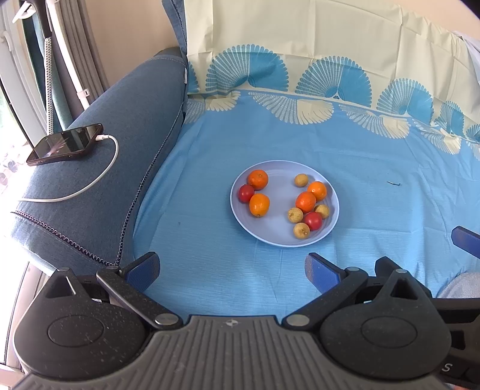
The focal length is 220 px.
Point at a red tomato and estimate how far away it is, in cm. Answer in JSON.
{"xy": [245, 191], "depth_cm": 39.4}
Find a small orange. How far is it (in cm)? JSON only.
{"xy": [257, 179], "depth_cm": 40.9}
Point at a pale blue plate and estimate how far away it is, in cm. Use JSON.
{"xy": [274, 228], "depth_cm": 37.1}
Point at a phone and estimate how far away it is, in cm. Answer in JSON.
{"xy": [72, 144], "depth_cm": 27.7}
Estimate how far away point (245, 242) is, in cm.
36.0
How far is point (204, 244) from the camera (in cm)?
36.0
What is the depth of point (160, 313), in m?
0.064
